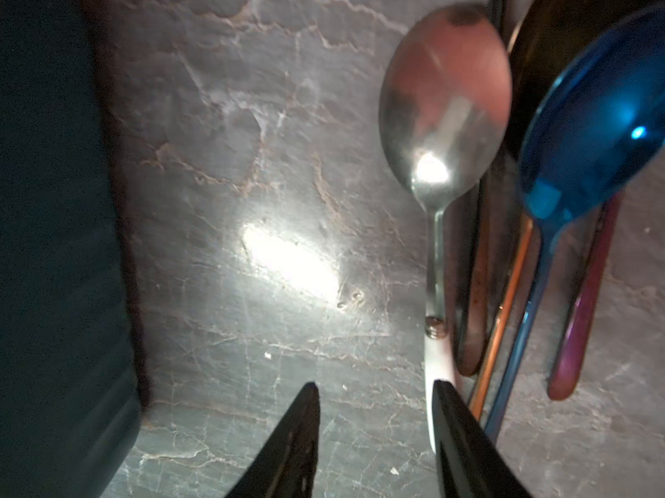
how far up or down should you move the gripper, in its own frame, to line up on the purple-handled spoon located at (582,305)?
up by 1.5 centimeters
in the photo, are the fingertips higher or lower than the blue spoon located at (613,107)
lower
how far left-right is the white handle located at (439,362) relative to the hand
right by 2.4 centimeters
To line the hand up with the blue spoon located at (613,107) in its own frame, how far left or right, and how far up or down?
right by 5.4 centimeters, up by 8.3 centimeters
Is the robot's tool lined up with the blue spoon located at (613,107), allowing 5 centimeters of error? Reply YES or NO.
NO
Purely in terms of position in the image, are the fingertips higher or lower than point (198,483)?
higher
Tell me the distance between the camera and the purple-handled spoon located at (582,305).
~11.2 centimeters
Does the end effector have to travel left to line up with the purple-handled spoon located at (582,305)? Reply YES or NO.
NO
